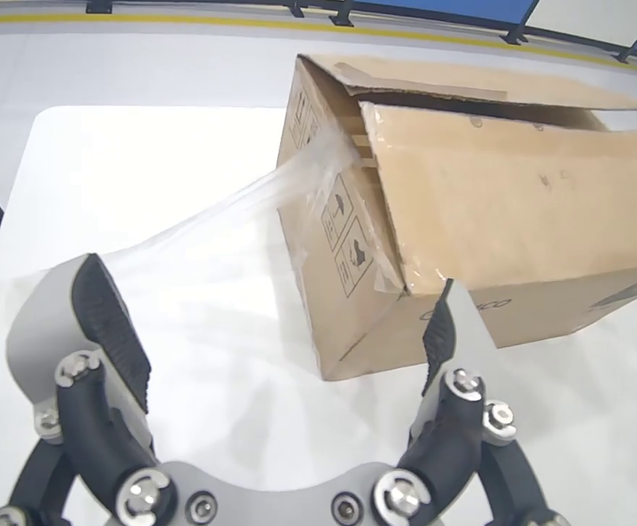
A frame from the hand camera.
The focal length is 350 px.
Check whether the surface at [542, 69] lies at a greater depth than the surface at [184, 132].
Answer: yes
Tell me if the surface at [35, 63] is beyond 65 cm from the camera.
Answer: yes
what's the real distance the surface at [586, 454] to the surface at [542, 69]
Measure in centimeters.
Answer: about 314 cm
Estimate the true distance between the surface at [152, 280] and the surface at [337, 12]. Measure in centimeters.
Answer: about 267 cm
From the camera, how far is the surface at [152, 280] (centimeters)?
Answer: about 32 cm
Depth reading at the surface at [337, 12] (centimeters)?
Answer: about 234 cm
